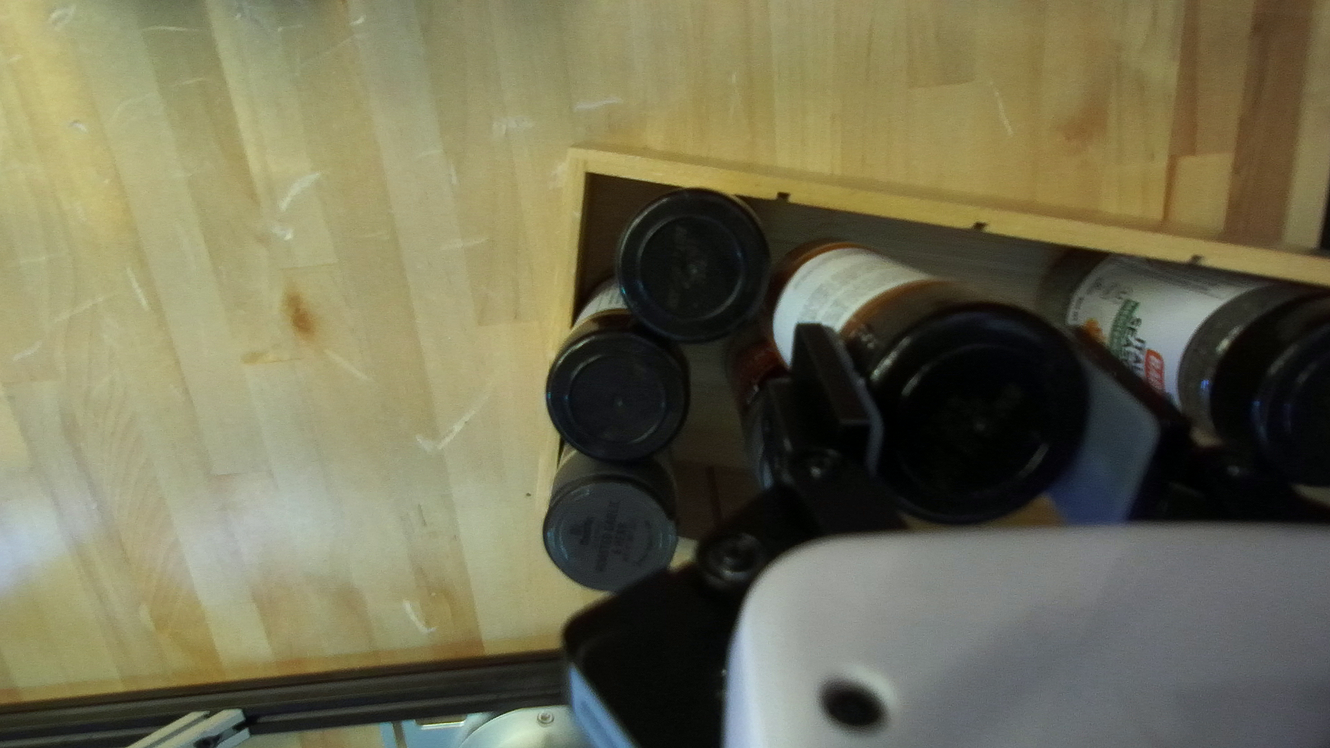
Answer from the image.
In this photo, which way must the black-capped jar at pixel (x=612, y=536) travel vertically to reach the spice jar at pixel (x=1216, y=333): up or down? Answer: Up.
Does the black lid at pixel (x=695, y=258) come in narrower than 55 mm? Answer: Yep.
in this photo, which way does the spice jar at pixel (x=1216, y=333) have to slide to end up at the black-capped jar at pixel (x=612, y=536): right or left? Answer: Left.
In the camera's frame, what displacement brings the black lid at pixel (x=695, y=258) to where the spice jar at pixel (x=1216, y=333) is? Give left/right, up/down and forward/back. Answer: Right: 162 mm, down: 20 mm and forward: 18 mm.
